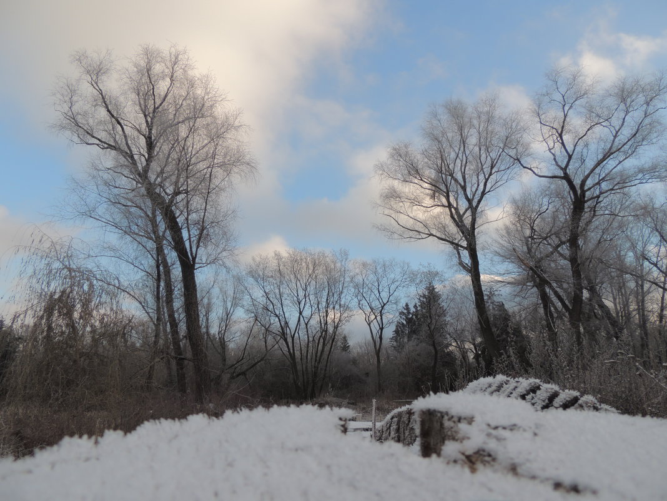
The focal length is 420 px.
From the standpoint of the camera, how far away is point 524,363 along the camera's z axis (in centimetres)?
1435

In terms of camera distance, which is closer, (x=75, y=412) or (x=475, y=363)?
(x=75, y=412)

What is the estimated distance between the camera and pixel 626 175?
653 inches

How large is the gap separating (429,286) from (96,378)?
3064 cm

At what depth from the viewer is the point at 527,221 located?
19047mm

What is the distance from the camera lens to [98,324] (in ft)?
18.7

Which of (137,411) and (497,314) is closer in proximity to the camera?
(137,411)

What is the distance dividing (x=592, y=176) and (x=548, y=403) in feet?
58.7

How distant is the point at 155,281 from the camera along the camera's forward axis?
1478 centimetres

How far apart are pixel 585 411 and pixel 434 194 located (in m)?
16.5

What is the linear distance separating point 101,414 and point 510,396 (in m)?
4.38

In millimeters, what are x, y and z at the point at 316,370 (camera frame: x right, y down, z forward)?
(-1288, 9335, 32312)

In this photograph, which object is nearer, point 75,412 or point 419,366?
point 75,412

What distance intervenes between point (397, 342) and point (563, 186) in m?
24.2

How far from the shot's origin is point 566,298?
18781 millimetres

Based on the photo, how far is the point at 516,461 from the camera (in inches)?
43.1

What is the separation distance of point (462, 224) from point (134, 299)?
43.0ft

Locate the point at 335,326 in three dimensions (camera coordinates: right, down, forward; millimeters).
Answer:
(125, 6087, 33156)

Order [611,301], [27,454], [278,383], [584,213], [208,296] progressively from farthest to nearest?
1. [278,383]
2. [208,296]
3. [611,301]
4. [584,213]
5. [27,454]

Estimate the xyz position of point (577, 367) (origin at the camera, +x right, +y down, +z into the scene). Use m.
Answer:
(4.91, 2.35, 8.35)

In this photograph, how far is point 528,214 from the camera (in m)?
19.0

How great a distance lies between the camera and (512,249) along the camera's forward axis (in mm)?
17688

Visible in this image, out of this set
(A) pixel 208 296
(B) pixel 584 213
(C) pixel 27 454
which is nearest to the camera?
(C) pixel 27 454
